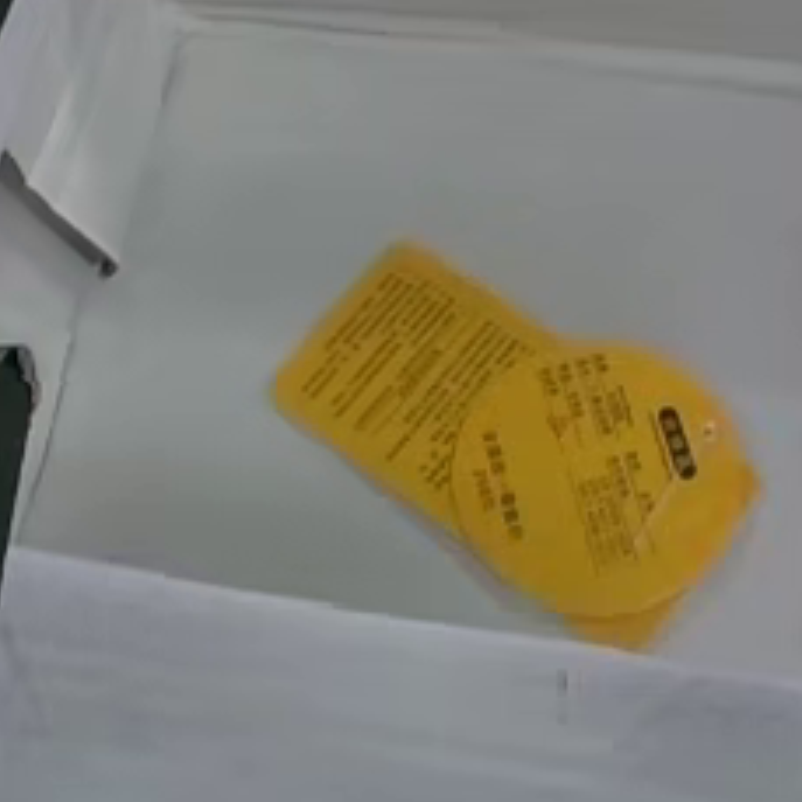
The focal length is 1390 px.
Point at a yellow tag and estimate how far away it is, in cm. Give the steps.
Location: (604, 481)
Endpoints: (500, 379), (698, 577)
Size in the image = √((698 − 500)² + (577 − 379)²) = 280 px
Actual size ≈ 4.3 cm
Depth = focal length × actual size ÷ size in the image = 1390 × 4.3 ÷ 280 = 21.3 cm
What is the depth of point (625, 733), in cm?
13.4
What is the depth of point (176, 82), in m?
0.258
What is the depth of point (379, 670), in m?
0.136
